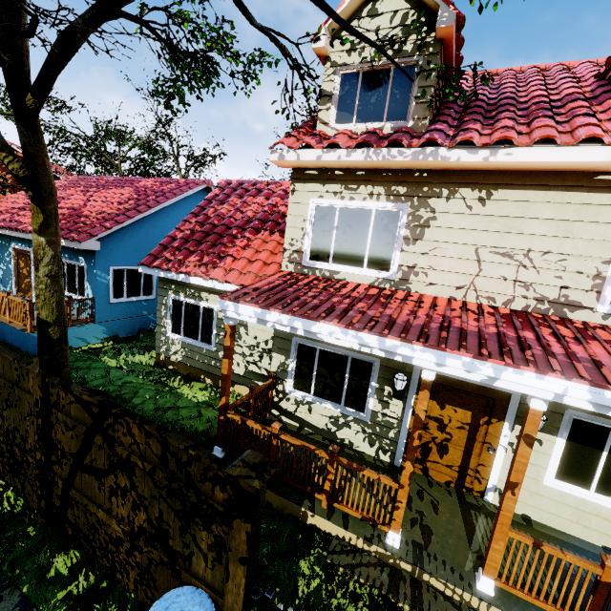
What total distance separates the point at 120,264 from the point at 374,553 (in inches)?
476

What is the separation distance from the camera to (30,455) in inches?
179

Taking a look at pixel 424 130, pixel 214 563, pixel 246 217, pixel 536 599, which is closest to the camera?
pixel 214 563

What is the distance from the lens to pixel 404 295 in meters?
5.55

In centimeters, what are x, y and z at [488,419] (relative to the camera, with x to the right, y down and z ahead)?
(327, 204, 546)

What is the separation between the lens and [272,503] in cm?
520

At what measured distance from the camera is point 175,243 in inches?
377

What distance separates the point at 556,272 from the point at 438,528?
14.6 feet

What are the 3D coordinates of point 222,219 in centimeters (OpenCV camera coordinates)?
(-275, -287, 1016)

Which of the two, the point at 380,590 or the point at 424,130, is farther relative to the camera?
the point at 424,130

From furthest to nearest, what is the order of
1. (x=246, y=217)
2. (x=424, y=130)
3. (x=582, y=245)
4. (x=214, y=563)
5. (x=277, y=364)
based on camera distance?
1. (x=246, y=217)
2. (x=277, y=364)
3. (x=424, y=130)
4. (x=582, y=245)
5. (x=214, y=563)

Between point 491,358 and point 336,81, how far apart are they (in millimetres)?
5676

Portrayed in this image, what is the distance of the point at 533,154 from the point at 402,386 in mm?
4168

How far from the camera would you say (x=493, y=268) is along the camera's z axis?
5.13 meters

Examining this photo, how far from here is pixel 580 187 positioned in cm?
455

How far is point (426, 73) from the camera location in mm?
5227

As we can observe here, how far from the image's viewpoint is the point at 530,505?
5297mm

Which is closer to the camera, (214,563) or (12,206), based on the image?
(214,563)

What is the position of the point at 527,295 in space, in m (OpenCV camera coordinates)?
(3.61, -0.16, 4.96)

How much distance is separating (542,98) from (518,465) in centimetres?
602

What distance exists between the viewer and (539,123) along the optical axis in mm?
4570

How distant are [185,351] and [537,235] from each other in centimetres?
931

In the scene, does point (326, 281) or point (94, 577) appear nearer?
point (94, 577)
